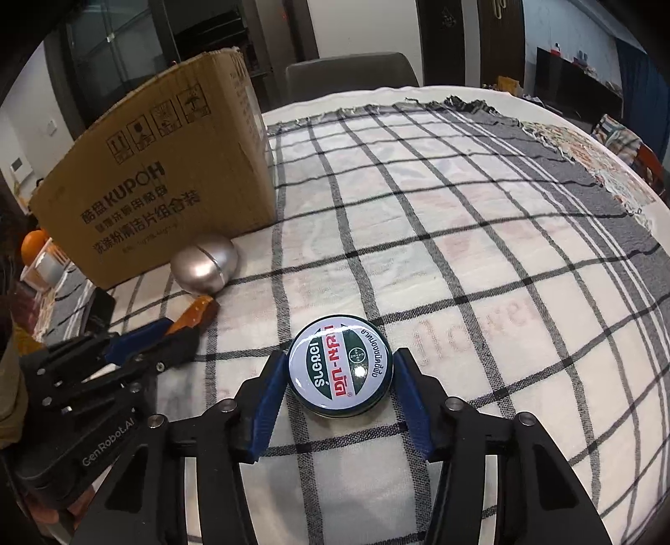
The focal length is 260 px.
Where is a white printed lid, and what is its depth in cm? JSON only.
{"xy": [340, 367], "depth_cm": 10.2}
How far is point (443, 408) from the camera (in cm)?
7.1
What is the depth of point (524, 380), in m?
0.105
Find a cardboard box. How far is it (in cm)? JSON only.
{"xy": [173, 165], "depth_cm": 13.7}
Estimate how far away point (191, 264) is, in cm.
15.8
